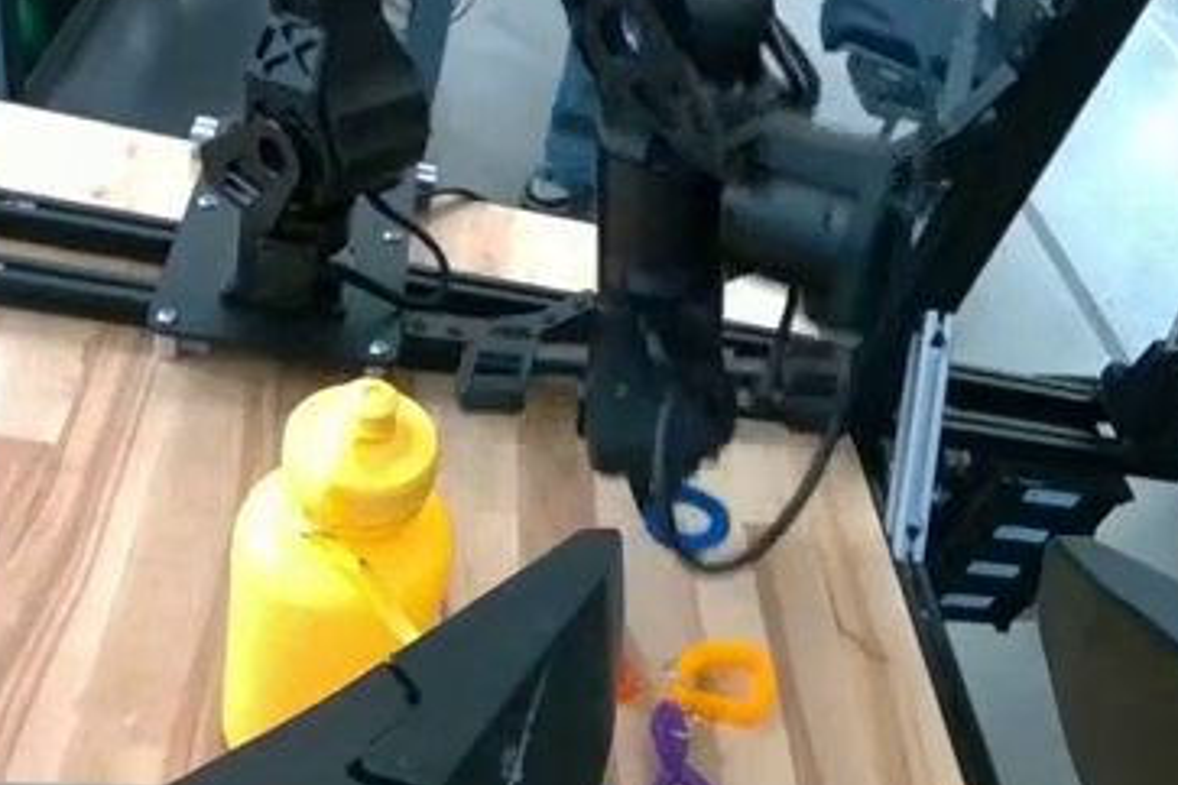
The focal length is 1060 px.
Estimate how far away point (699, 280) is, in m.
0.434
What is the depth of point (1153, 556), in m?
2.193
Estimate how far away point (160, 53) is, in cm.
196.6
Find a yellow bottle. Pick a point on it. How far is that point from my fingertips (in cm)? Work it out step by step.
Where the fingertips would meet: pixel (837, 599), depth ≈ 11.0 cm
Yellow bottle: pixel (339, 549), depth ≈ 33.8 cm
Ahead = object depth − fingertip depth = 33.8 − 11.0 = 22.8 cm
Right of the fingertips ≈ -13.9 cm
Down from the fingertips ≈ 2.4 cm
Straight-line distance = √(ahead² + right² + down²) = √(22.8² + (-13.9)² + 2.4²) = 26.8 cm
